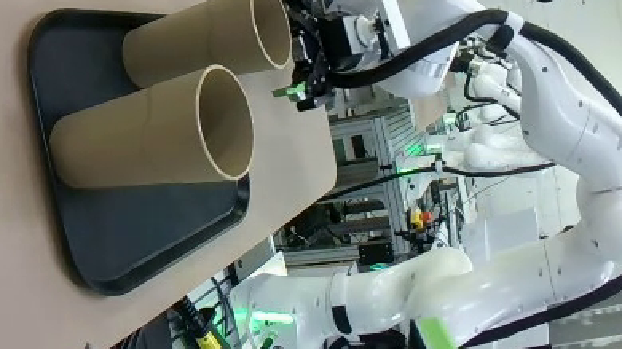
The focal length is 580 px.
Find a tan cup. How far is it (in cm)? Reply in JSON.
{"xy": [184, 129], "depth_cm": 39.8}
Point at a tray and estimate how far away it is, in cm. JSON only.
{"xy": [120, 235], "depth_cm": 51.8}
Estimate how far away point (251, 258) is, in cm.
106.8
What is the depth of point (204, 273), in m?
0.644
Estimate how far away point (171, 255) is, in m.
0.582
